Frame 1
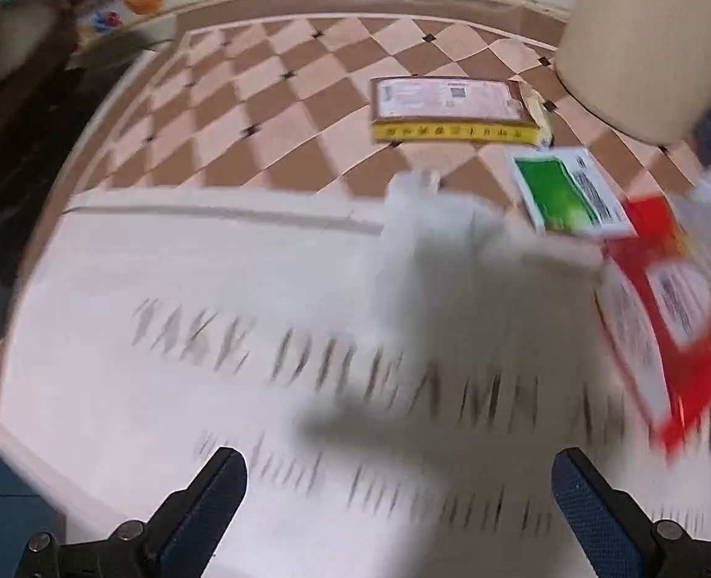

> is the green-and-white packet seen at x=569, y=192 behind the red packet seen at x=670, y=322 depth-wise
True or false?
true
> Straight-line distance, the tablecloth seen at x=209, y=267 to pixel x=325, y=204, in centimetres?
9.6 centimetres
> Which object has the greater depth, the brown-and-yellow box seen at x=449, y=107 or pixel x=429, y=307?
the brown-and-yellow box seen at x=449, y=107
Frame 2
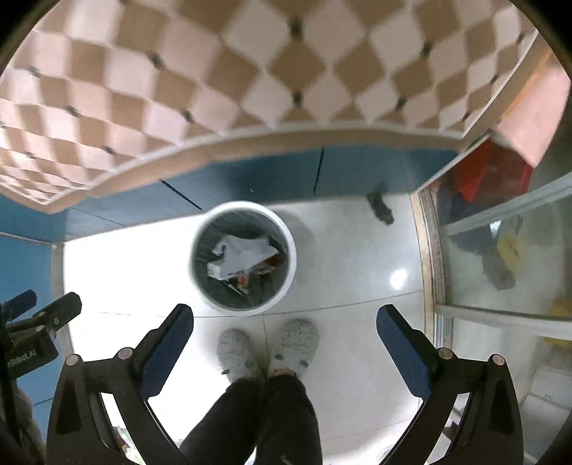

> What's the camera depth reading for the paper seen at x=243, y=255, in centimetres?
52.8 centimetres
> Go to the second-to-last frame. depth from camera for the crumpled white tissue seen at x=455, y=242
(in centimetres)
24.6 centimetres
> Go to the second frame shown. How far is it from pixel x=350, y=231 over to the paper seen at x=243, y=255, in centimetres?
38.6 centimetres
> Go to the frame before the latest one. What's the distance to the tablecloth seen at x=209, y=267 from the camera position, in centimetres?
26.4 centimetres
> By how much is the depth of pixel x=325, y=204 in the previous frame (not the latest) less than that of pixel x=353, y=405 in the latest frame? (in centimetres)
35.4 centimetres
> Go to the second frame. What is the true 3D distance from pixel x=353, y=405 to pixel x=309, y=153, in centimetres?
83.3 centimetres
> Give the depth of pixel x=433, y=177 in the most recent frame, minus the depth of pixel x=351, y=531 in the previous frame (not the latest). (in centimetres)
35.9 centimetres
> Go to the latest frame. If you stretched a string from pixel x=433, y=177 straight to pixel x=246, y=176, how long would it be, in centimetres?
54.0 centimetres
